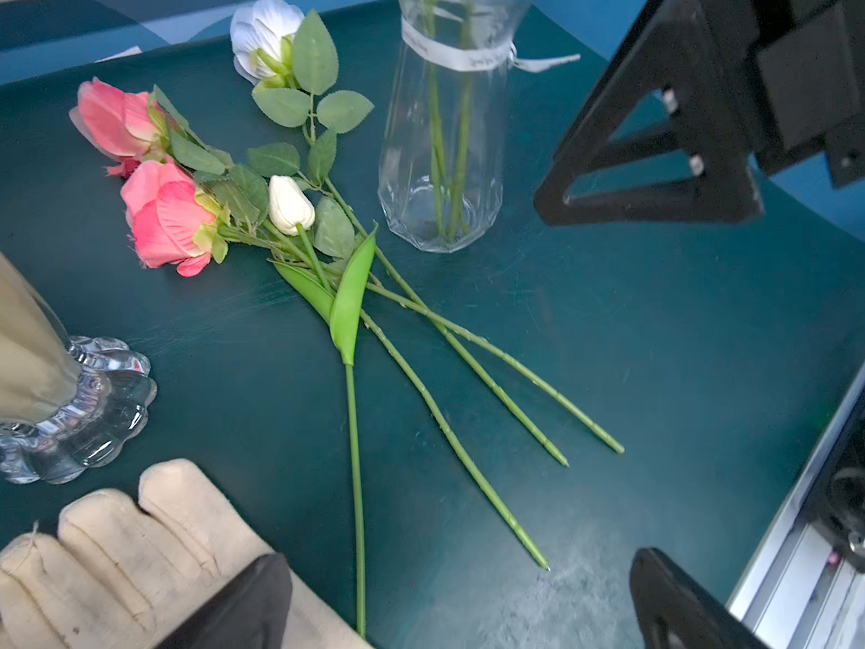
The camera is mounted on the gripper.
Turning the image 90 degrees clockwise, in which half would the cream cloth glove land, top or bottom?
top
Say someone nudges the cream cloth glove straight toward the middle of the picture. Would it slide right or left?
right
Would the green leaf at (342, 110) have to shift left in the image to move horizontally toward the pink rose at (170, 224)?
yes
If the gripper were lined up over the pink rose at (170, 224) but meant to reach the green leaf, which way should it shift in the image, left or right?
right
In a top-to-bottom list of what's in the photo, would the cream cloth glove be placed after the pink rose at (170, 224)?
yes
